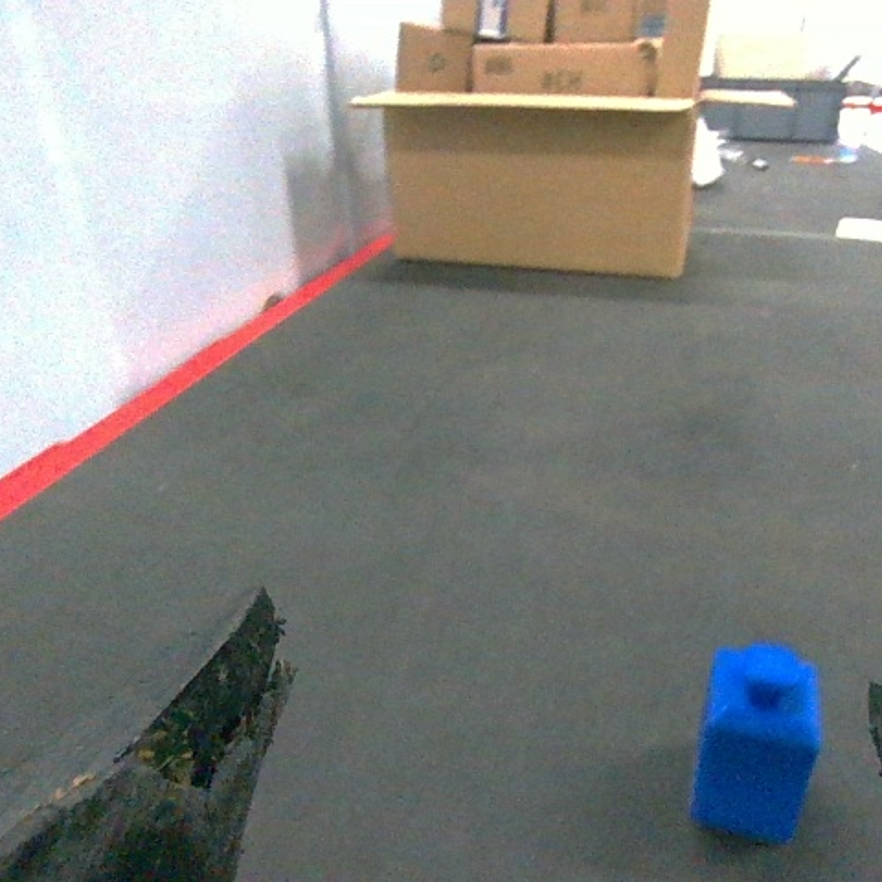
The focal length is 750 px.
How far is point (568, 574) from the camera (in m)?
0.511
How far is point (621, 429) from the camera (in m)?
0.706
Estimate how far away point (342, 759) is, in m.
0.378
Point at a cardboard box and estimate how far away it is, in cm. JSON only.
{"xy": [592, 68], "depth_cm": 105.1}
